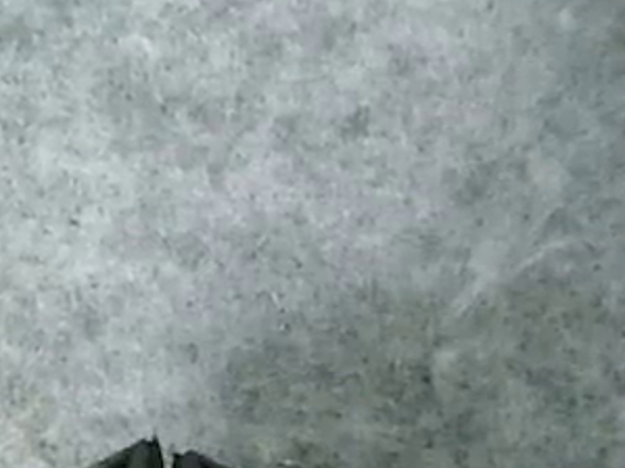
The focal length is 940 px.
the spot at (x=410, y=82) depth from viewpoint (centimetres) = 15.2
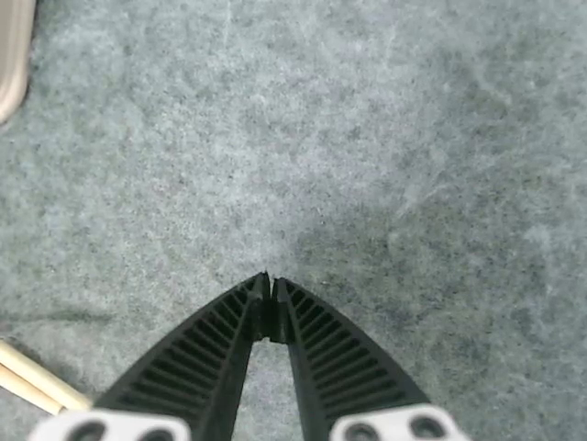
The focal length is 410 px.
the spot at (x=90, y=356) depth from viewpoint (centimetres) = 14.9
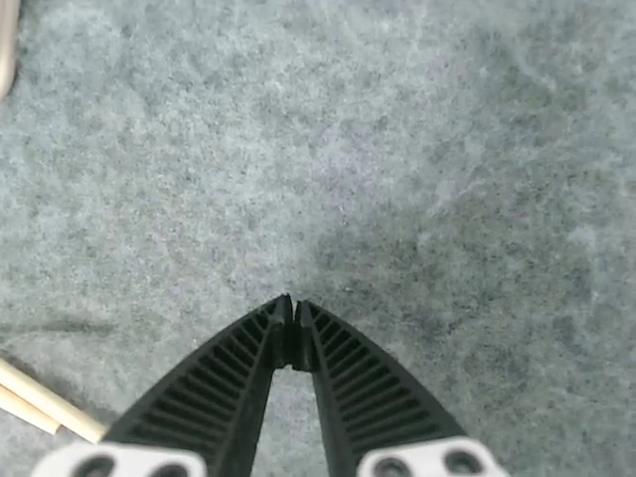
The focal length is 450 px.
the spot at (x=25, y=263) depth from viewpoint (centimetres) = 15.4
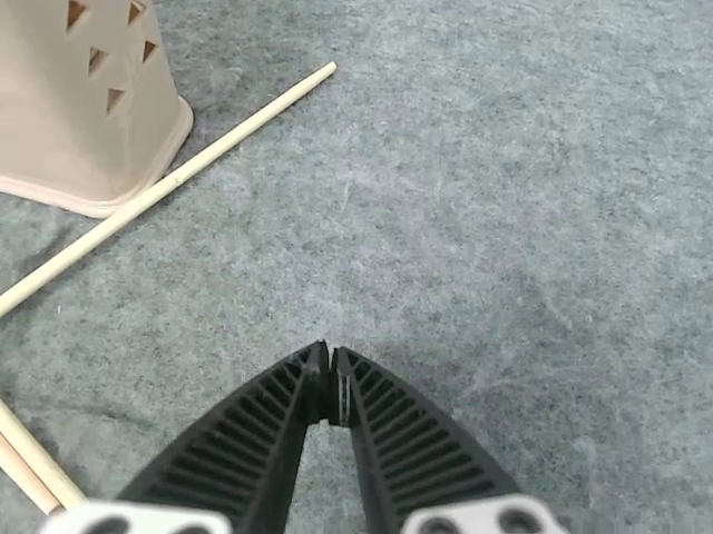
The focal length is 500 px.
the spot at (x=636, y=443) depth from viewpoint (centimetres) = 17.8
